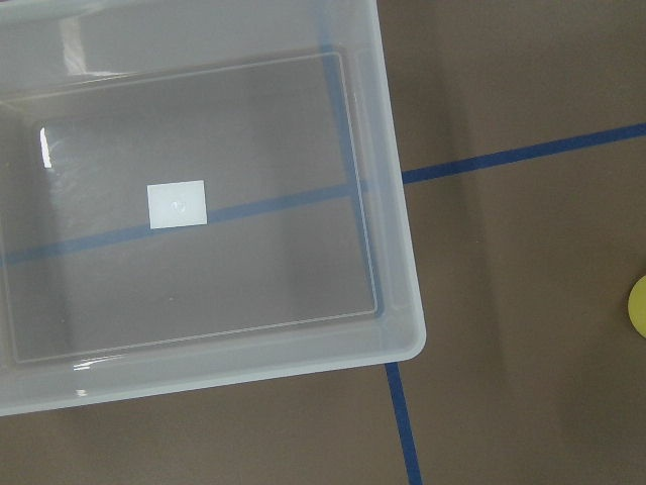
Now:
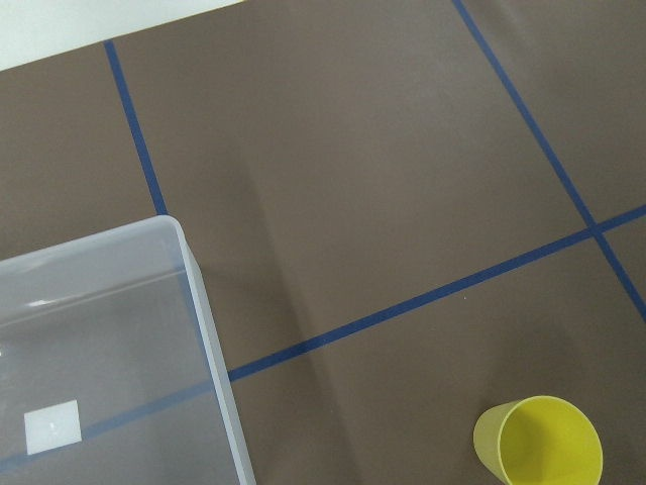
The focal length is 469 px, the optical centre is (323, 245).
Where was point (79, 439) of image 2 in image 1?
[204, 221]
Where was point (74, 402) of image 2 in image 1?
[200, 182]
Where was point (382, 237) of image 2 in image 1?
[573, 53]
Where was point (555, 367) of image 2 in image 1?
out of view
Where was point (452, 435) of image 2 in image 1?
[605, 291]
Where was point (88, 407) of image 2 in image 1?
[215, 190]
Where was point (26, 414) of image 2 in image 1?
[149, 187]
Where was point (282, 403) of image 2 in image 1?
[423, 223]
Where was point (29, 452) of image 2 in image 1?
[152, 226]
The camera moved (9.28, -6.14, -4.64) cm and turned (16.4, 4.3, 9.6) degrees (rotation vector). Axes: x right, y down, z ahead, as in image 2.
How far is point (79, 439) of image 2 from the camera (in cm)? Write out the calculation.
Match in image 1: (204, 221)
Lens distortion: small
Without the rotation = (204, 221) rotated by (-16.4, -4.3, -9.6) degrees = (170, 383)
Shift in x = 170 - 79 = 91 px
Pixels from centre = 170 - 323 = -153 px
Depth = (focal length * move right - pixels from centre * move ahead) / shift = (469 * 9.28 - (-153) * (-4.64)) / 91 = (4352.32 - 709.92) / 91 = 3642.4 / 91 = 40.0 cm
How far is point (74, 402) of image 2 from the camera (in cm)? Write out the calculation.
Match in image 1: (200, 182)
Lens distortion: small
Without the rotation = (200, 182) rotated by (-16.4, -4.3, -9.6) degrees = (163, 342)
Shift in x = 163 - 74 = 89 px
Pixels from centre = 163 - 323 = -160 px
Depth = (focal length * move right - pixels from centre * move ahead) / shift = (469 * 9.28 - (-160) * (-4.64)) / 89 = (4352.32 - 742.4) / 89 = 3609.92 / 89 = 40.6 cm
